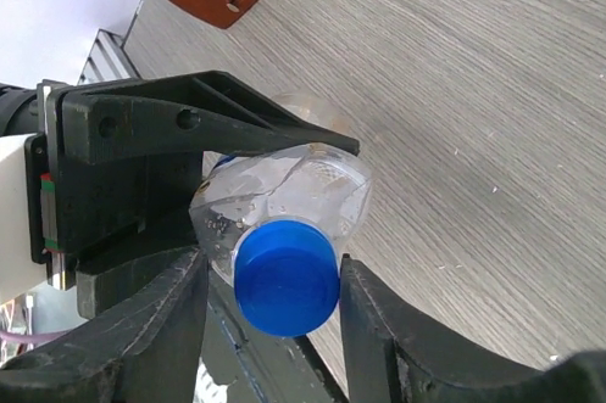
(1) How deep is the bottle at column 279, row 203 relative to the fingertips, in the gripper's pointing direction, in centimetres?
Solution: ~5.2cm
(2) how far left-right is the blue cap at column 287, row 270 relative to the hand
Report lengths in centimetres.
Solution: right 0.5cm
